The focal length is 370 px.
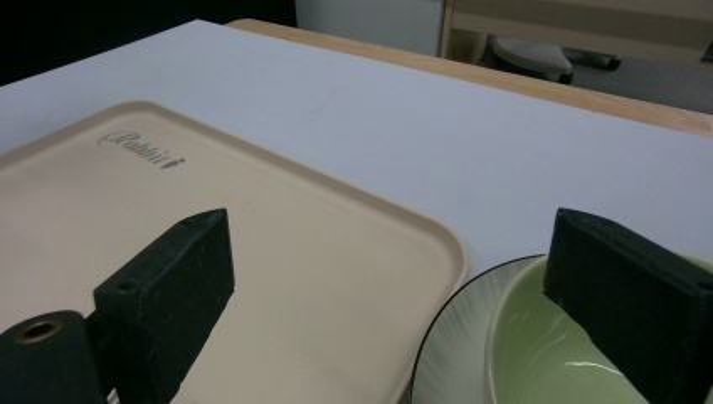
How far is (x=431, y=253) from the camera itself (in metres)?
0.229

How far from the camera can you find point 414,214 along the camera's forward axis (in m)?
0.244

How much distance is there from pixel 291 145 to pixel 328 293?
0.527 ft

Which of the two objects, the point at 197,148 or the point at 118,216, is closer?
the point at 118,216

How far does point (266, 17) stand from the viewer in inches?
47.89

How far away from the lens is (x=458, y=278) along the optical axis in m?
0.204

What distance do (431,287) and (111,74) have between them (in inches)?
18.68

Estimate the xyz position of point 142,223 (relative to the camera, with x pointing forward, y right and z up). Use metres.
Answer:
(0.257, -0.151, -0.015)

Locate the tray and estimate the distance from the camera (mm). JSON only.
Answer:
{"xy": [254, 253], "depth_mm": 233}

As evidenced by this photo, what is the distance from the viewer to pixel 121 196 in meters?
0.279

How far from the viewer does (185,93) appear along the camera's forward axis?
0.410 metres

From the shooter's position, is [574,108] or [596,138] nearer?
[596,138]

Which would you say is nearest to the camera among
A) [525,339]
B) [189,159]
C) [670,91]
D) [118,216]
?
[525,339]

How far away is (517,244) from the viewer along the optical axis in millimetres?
235

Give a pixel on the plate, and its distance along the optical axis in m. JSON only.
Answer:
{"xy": [454, 337], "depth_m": 0.164}

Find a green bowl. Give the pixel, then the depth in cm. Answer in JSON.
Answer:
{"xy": [540, 354], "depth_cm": 15.4}

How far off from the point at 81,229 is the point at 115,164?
7.9 centimetres

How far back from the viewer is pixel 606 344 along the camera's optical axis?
78mm

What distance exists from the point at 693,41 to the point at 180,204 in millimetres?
1399

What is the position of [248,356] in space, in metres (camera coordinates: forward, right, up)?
(0.183, -0.054, -0.078)
